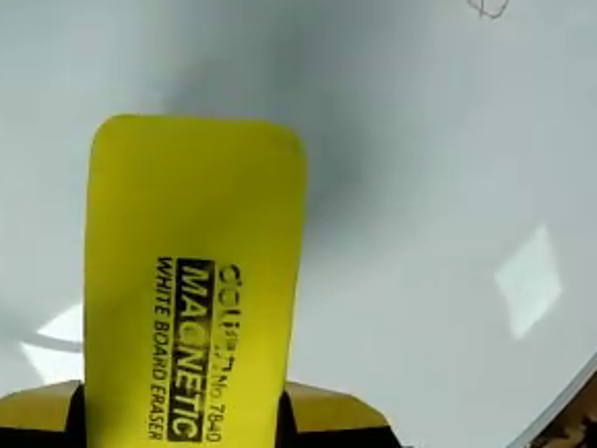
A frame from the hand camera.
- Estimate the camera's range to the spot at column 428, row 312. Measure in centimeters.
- 21.3 centimeters.
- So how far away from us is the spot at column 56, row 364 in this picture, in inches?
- 6.4 inches.
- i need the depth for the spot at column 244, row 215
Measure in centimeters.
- 9.0 centimeters.
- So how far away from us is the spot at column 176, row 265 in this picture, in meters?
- 0.085 meters.
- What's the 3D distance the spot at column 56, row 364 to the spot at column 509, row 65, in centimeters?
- 27.9 centimeters.
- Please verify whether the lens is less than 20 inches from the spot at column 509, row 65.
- Yes.
